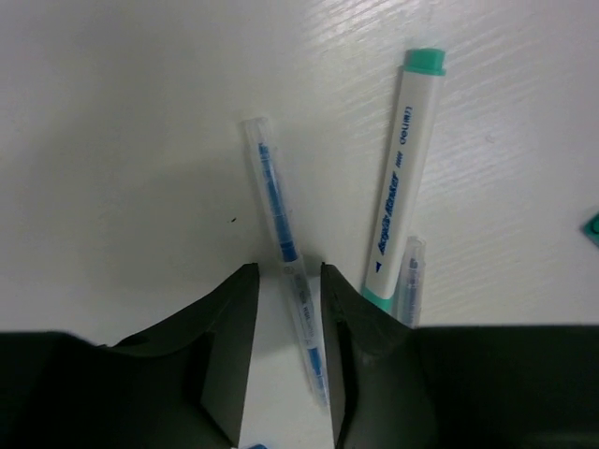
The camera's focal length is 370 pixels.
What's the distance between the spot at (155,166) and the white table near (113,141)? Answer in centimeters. 1.5
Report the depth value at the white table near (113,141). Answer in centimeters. 12.1
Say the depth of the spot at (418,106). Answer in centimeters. 11.7
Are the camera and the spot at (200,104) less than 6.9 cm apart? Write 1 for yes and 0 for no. 0
